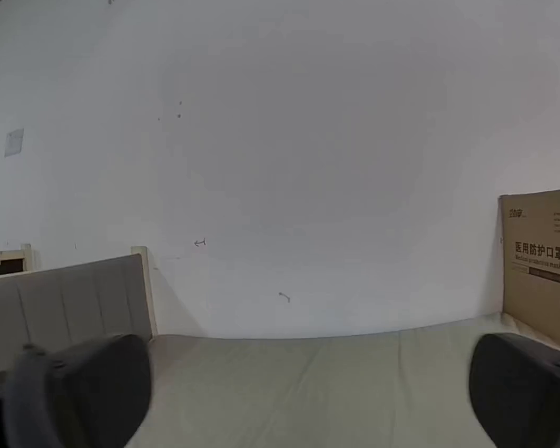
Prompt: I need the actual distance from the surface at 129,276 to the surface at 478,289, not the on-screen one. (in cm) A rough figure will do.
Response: approximately 141 cm

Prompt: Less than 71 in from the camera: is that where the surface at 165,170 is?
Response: yep

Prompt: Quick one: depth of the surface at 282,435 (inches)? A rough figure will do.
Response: approximately 22 in

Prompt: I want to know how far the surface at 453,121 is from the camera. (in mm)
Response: approximately 1034 mm

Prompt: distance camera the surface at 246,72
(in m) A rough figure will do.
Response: approximately 1.16 m

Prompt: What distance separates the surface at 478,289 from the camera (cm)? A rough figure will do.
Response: approximately 105 cm

